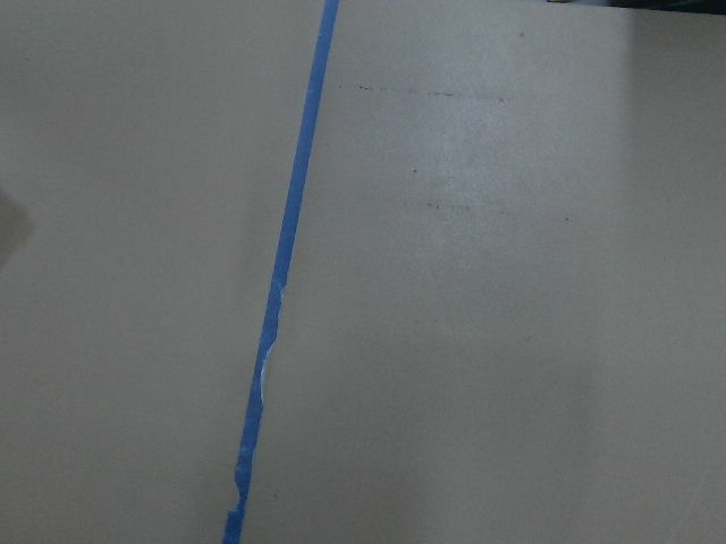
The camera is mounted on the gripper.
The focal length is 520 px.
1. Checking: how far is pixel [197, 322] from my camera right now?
33.1 centimetres
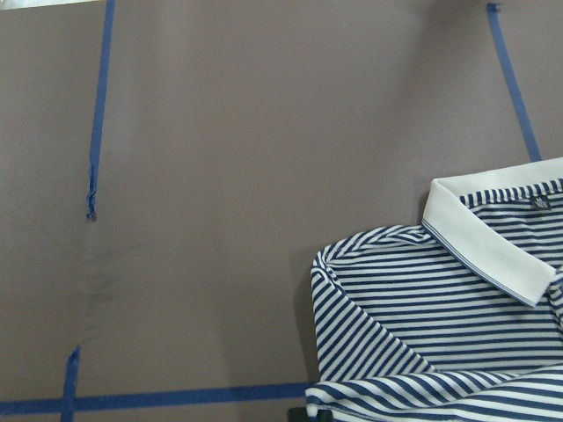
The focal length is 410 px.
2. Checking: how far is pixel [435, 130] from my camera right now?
37.6 centimetres
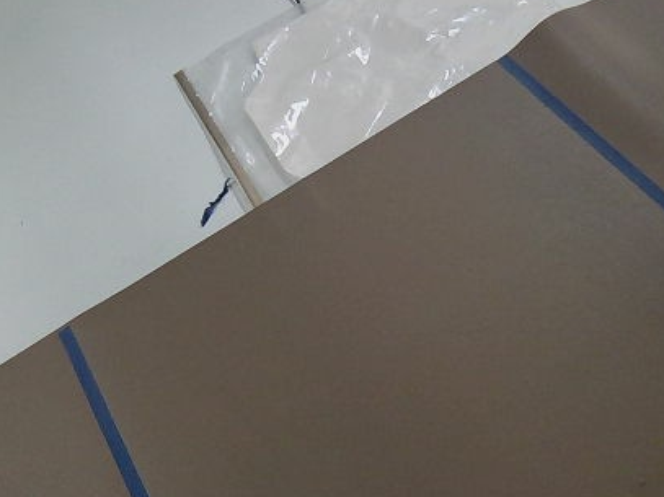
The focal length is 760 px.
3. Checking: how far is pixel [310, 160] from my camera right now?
73.6 centimetres
